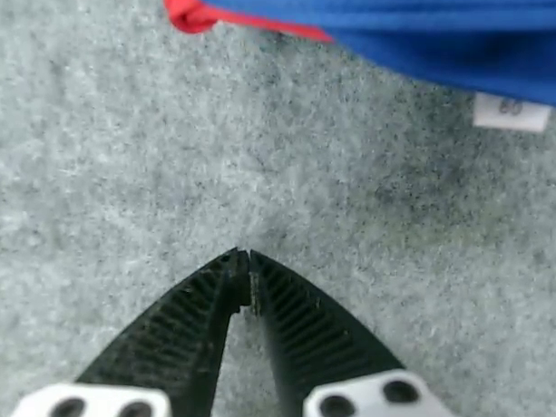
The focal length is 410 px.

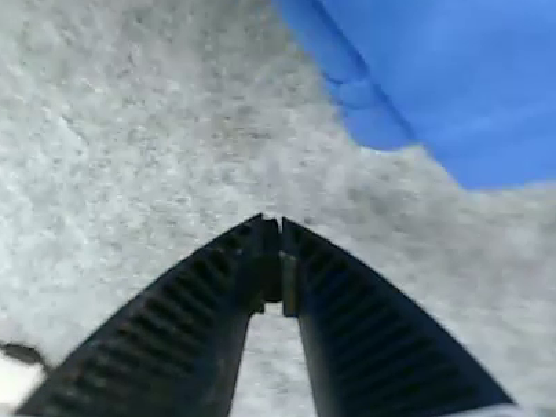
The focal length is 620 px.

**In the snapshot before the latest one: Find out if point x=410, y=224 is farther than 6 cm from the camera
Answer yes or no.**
yes

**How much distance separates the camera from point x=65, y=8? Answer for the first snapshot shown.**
roughly 13.2 cm

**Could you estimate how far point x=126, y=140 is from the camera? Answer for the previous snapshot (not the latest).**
roughly 13.3 cm

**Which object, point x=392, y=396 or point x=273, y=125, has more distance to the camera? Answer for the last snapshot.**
point x=273, y=125

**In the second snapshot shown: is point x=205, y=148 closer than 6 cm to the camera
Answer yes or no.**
no

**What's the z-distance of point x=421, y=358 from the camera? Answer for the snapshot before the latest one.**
roughly 14.5 cm

